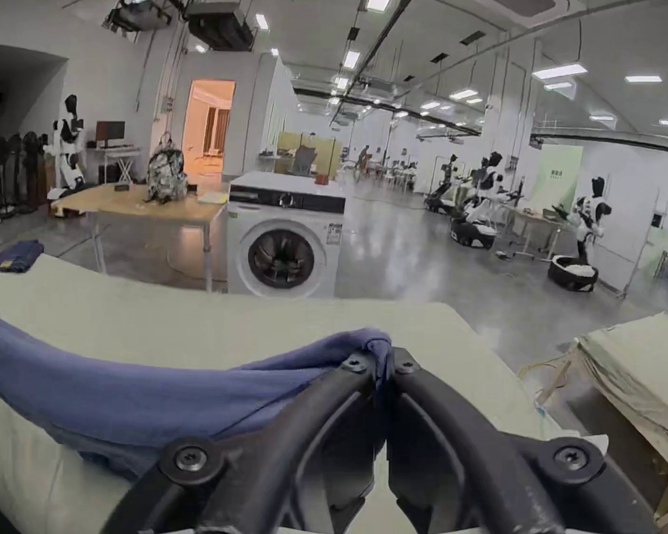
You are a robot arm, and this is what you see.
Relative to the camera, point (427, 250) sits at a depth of 3.47 m.
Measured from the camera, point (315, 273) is 1.44 m away.
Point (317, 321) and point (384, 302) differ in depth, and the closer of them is point (317, 321).
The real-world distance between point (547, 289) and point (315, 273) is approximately 2.90 m.
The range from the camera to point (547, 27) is 2.18 m.
